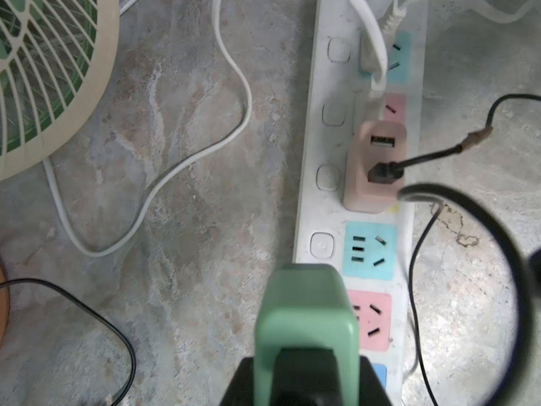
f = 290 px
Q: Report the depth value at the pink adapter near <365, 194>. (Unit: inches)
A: Maybe 5.7in.
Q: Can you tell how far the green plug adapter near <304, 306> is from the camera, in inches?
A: I'd say 2.7in.
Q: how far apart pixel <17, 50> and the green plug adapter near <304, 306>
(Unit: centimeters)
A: Estimated: 20.3cm.
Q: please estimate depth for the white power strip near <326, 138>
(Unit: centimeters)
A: 18.8cm.
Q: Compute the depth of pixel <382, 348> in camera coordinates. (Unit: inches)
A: Somewhere near 6.9in.
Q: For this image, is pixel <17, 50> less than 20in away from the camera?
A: yes
